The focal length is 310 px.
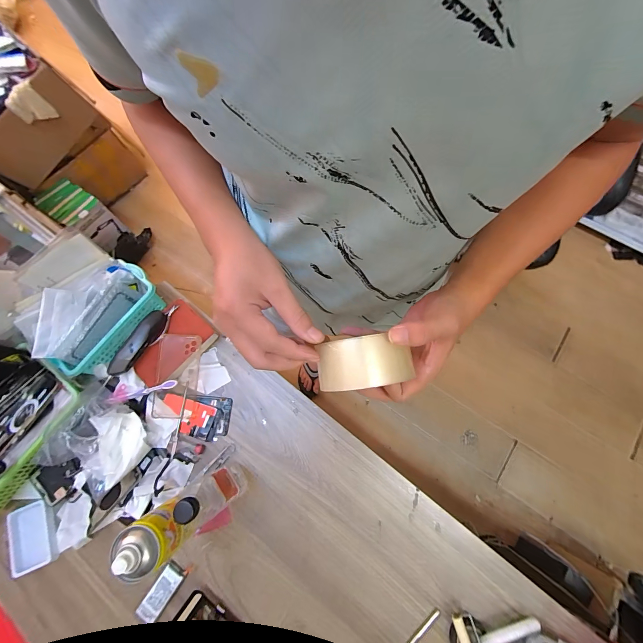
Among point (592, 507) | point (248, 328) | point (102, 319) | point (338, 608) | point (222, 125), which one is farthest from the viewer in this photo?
point (592, 507)

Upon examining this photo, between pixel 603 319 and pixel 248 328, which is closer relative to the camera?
pixel 248 328

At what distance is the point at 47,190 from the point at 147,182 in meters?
0.456

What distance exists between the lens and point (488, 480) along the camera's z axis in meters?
1.228

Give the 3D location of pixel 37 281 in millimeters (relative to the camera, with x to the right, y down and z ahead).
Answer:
(-517, -73, 573)

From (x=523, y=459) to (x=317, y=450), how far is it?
3.480 feet

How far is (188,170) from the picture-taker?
0.333 m

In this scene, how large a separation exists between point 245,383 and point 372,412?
0.805 m

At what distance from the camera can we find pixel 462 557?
549 millimetres

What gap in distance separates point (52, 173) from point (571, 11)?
1.813 meters

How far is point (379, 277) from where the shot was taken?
1.096 feet

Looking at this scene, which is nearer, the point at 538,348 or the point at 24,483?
the point at 24,483

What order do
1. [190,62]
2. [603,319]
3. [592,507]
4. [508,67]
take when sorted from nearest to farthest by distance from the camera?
[508,67], [190,62], [592,507], [603,319]

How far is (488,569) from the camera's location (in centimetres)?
54.2

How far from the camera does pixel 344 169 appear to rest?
216 millimetres

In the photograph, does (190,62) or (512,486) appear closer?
(190,62)

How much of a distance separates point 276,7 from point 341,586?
0.719 metres

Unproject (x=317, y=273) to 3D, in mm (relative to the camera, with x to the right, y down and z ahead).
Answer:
(-4, -54, 344)

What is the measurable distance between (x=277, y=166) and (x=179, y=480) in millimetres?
604

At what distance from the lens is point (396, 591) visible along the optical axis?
54.0 centimetres

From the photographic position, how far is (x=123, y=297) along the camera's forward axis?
62.9cm

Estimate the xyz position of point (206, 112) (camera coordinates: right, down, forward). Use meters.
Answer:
(-0.074, -0.135, 0.198)

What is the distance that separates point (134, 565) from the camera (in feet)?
1.256
